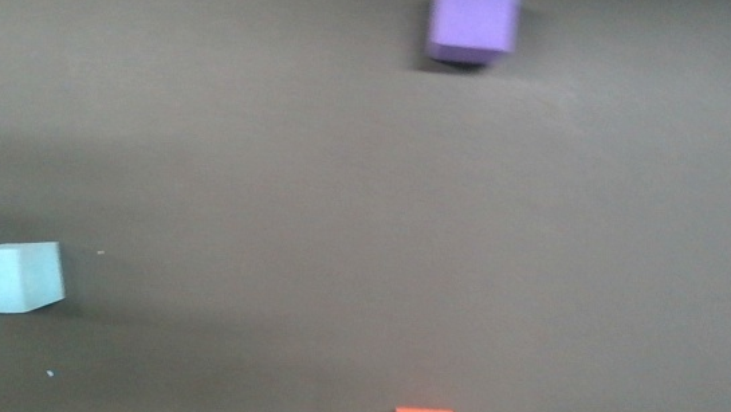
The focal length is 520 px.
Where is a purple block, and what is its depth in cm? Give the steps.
Location: (475, 4)
Edges: (431, 12), (516, 23)
Size in the image = √((516 − 431)² + (23 − 12)²) = 86 px
Real size ≈ 7.2 cm
Distance from the camera = focal length × real size / size in the image = 520 × 7.2 / 86 = 43.5 cm
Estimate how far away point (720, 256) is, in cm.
50.5
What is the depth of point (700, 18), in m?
0.474
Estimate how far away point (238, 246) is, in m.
0.534
